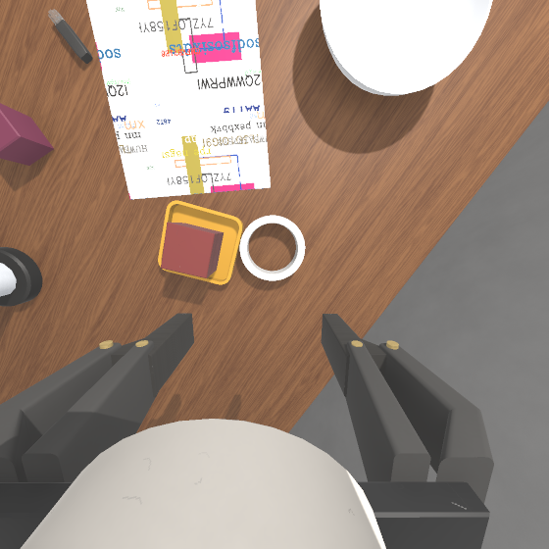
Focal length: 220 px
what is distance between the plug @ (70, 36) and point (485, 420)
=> 663 millimetres
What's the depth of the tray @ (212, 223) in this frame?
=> 329 millimetres
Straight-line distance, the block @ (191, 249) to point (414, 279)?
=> 428 millimetres
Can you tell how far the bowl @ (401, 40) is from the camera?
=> 285 millimetres
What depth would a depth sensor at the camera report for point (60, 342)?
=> 366 millimetres
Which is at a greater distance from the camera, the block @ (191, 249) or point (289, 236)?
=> point (289, 236)
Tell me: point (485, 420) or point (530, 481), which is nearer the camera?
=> point (530, 481)
